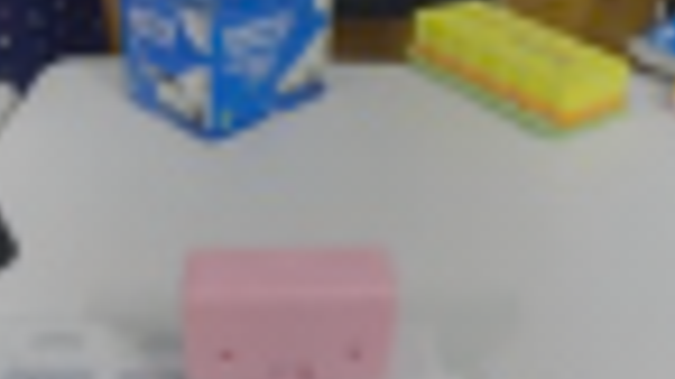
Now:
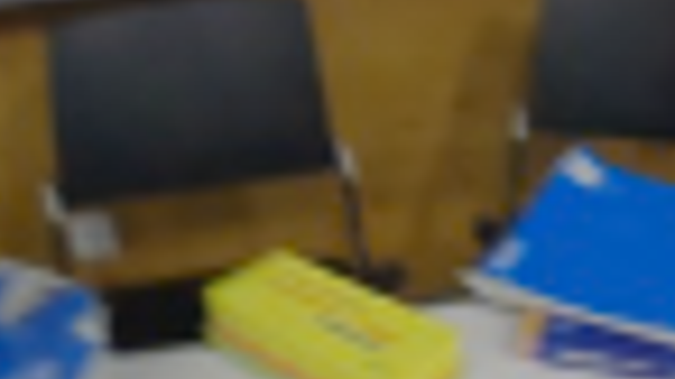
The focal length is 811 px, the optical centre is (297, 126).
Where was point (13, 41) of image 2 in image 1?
out of view
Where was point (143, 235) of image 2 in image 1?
hidden
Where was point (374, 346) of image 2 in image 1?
[560, 63]
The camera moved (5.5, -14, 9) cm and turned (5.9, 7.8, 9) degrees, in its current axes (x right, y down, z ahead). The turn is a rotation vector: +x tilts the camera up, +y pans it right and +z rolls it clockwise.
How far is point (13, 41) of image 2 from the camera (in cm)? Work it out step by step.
Same point in image 1: out of view, so can't triangulate
Depth by eye ≈ 140.9 cm
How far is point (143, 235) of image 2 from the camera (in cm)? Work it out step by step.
Same point in image 1: hidden, so can't triangulate
Depth by eye ≈ 161.4 cm
